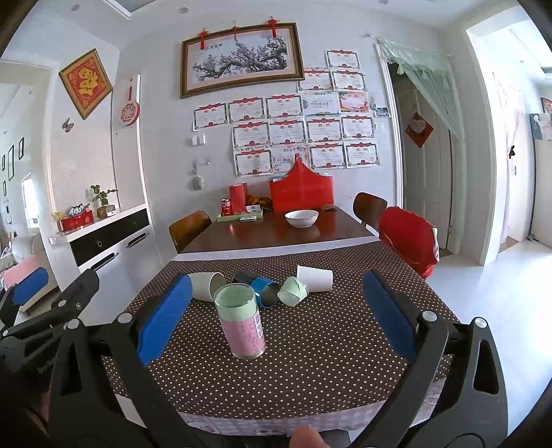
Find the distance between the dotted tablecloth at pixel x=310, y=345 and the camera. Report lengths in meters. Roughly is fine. 0.35 meters.
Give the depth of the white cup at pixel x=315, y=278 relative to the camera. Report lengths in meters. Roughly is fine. 0.49 meters.
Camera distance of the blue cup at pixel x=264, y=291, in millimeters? 462 millimeters.
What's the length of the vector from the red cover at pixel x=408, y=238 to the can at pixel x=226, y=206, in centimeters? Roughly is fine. 115 centimeters.
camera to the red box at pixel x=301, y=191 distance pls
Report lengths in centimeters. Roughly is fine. 140 centimeters.
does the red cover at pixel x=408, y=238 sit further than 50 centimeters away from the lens Yes.
